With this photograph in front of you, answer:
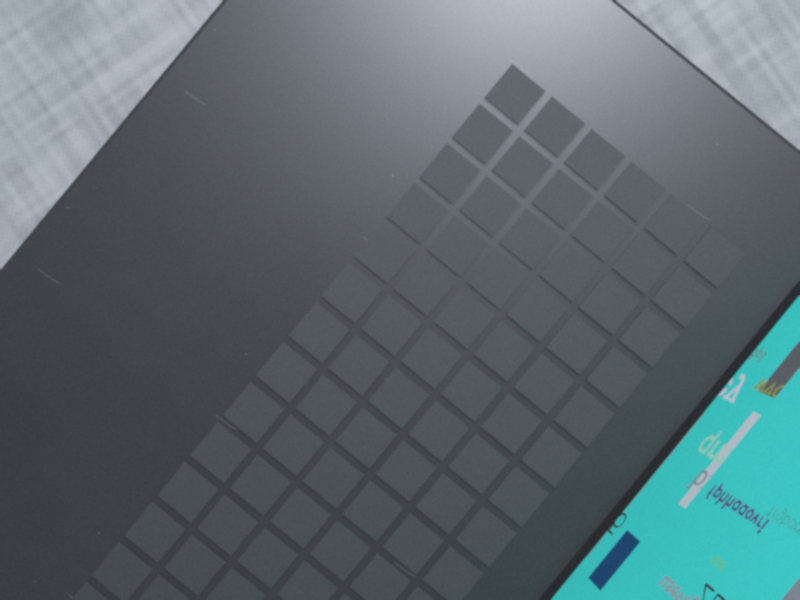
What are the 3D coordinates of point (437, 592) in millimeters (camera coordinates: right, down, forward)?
(14, 108, 422)

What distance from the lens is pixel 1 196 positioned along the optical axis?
0.436 meters

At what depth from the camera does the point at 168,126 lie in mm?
424

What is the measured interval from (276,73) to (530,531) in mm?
194

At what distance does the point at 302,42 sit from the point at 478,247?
100mm

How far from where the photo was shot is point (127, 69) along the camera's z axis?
43.6 centimetres

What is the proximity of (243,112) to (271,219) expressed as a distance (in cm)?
4.1

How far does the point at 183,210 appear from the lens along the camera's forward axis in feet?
1.390

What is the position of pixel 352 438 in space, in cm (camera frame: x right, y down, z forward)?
(-1.7, 5.1, 42.1)

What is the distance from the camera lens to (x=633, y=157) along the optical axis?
42.4 centimetres

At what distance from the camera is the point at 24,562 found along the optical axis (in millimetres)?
422

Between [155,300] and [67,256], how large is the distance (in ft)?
0.120

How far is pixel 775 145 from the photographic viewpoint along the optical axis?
0.424 meters

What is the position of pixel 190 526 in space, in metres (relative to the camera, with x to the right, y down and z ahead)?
(-0.077, 0.083, 0.422)

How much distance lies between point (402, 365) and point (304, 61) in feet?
0.388

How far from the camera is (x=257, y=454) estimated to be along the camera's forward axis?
422 millimetres

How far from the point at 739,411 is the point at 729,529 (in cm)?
5.5

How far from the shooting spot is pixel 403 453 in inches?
16.59
